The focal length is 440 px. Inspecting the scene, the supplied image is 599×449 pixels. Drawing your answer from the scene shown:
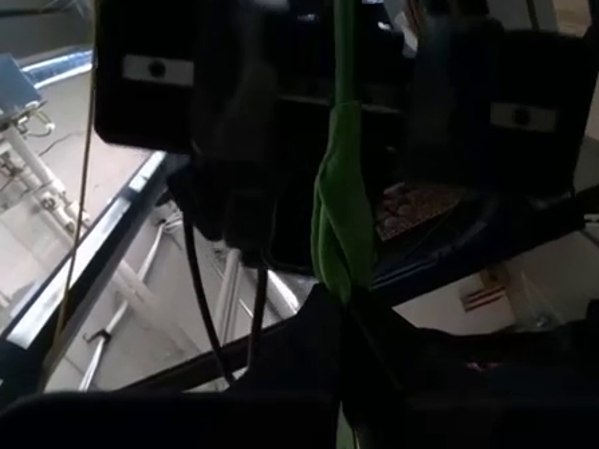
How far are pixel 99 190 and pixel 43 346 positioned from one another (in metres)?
2.32

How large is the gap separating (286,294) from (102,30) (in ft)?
17.57

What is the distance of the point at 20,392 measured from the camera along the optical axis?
4.134 feet

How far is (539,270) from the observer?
3.92m

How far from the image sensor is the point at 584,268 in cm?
285.7

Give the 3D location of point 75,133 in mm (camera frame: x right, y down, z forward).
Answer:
(-1789, -728, 3491)

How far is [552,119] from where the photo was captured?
16.1 cm

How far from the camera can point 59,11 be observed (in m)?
4.04

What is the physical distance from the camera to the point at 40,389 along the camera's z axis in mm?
1354

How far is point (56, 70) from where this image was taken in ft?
10.17

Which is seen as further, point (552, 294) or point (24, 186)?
point (552, 294)

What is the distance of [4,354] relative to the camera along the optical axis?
1.30 m

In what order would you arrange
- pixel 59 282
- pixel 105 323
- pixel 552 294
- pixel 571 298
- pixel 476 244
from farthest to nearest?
1. pixel 552 294
2. pixel 571 298
3. pixel 105 323
4. pixel 59 282
5. pixel 476 244

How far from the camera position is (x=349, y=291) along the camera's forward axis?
97 millimetres

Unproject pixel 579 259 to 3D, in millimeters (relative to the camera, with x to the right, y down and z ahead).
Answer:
(1876, 234, 2896)

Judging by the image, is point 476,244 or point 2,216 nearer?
point 476,244

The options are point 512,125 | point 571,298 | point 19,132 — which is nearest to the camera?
point 512,125

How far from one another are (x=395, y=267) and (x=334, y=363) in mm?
540

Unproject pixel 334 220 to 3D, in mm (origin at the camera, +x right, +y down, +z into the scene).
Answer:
(8, -1, 99)

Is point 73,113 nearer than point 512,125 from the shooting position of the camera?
No

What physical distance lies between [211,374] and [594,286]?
9.926 feet

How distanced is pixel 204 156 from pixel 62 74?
3.58m

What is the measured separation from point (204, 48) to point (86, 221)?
2.97 meters
